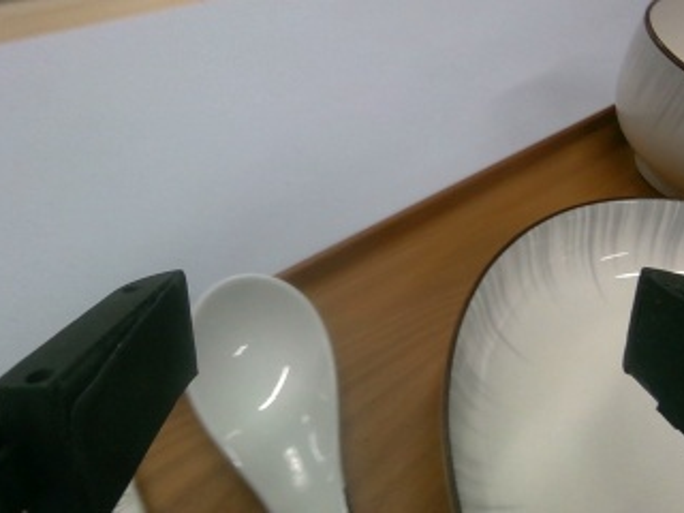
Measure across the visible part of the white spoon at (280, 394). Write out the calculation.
Actual size ≈ 4.1 cm
Edges: (191, 402), (336, 390)
Apparent size = √((336 − 191)² + (402 − 390)²) = 145 px
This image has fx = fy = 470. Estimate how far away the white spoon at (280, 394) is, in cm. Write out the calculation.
Depth = focal length × actual size ÷ apparent size = 470 × 4.1 ÷ 145 = 13.3 cm
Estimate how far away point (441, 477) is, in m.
0.135
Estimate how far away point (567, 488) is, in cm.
13.3
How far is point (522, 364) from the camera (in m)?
0.149
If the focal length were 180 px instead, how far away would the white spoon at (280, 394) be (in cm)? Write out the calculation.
Depth = focal length × actual size ÷ apparent size = 180 × 4.1 ÷ 145 = 5.1 cm
